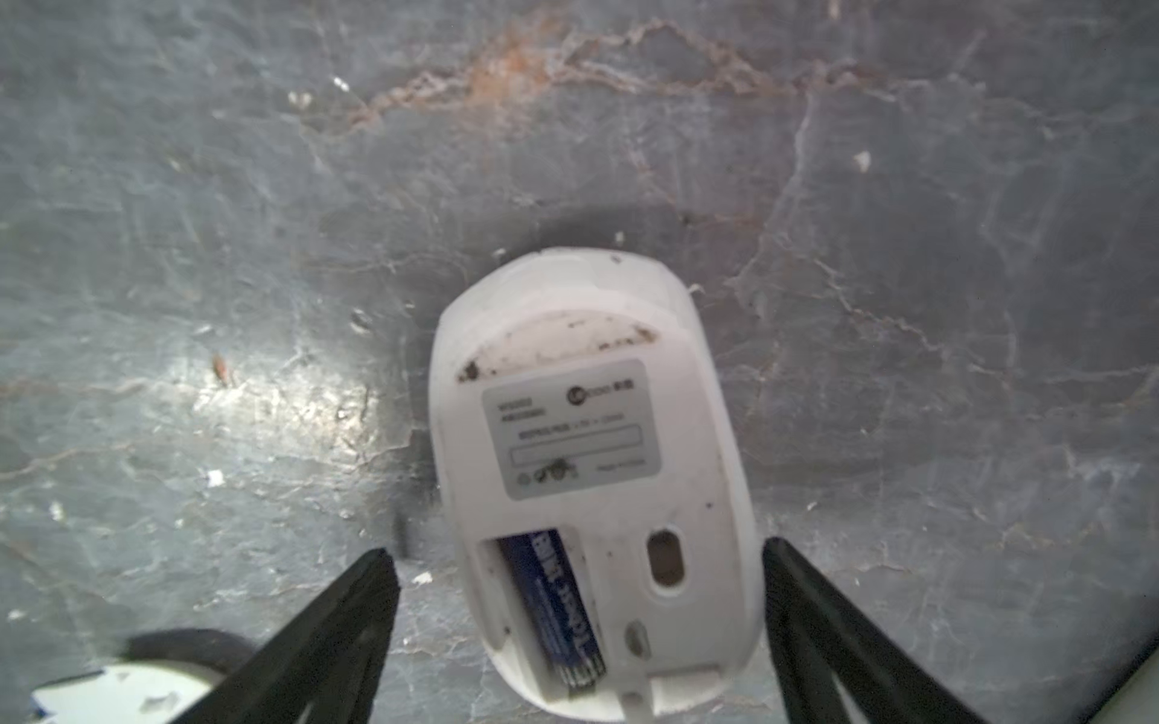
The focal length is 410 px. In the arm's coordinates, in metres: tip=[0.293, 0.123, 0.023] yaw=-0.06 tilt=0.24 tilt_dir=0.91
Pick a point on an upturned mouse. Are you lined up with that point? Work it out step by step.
Upturned mouse: pixel (582, 407)
Where the gripper would land: (572, 582)
Error right in the picture ≈ -0.001 m
Error up in the picture ≈ 0.046 m
Picture right, in the arm's axes = (cos(yaw), sin(yaw)) = (cos(-0.06), sin(-0.06)) = (0.998, -0.060)
Picture up, in the arm's axes = (-sin(yaw), cos(yaw)) = (0.060, 0.998)
Move = error right * picture right + error up * picture up = -0.001 * (0.998, -0.060) + 0.046 * (0.060, 0.998) = (0.002, 0.046) m
Target = tip + move = (0.293, 0.123) + (0.002, 0.046) = (0.295, 0.169) m
Distance to move = sqrt(0.002^2 + 0.046^2) = 0.046 m
Lined up (within 0.02 m)? 0.046 >= 0.02, so no
